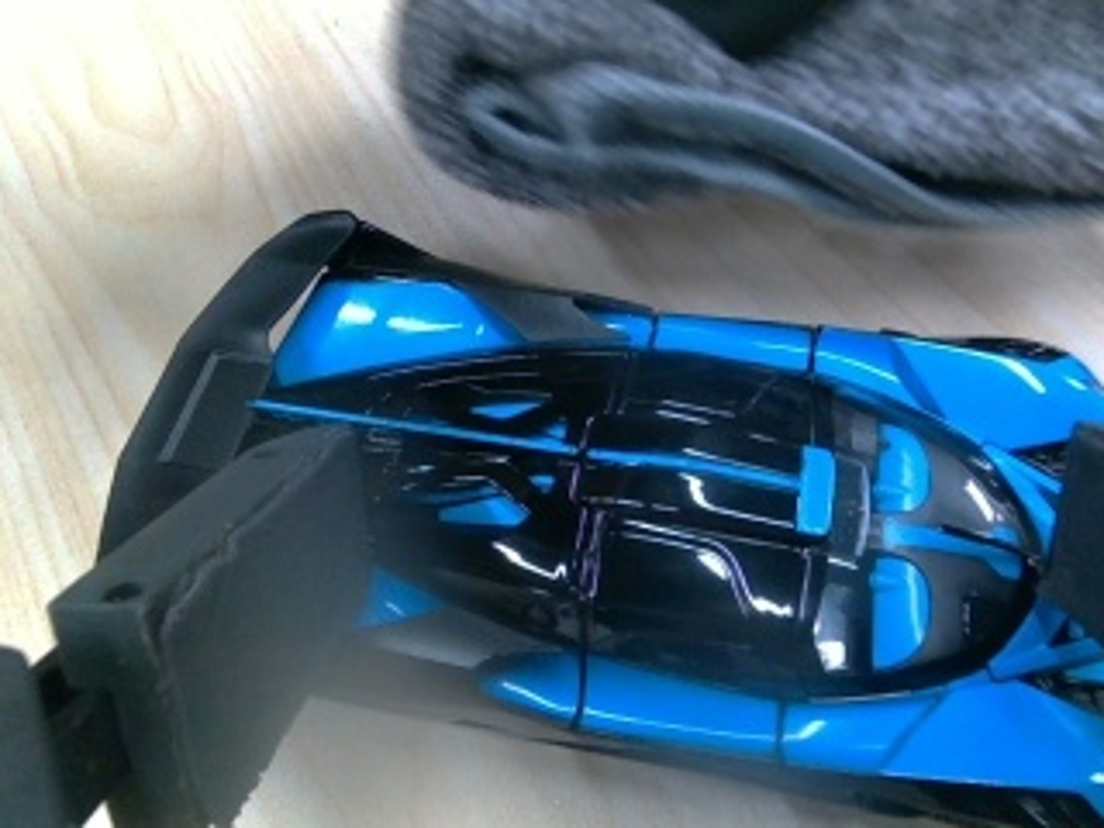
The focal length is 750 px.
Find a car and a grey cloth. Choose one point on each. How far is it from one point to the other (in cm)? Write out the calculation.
Car: pixel (708, 512), depth ≈ 9.1 cm
Grey cloth: pixel (940, 112), depth ≈ 10.3 cm
Gap across the image ≈ 6.3 cm
Depth gap = 10.3 − 9.1 = 1.2 cm
Total distance = √(gap across the image² + depth gap²) = √(6.3² + 1.2²) = 6.4 cm
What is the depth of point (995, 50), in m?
0.102
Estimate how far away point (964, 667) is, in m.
0.093
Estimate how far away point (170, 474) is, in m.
0.093
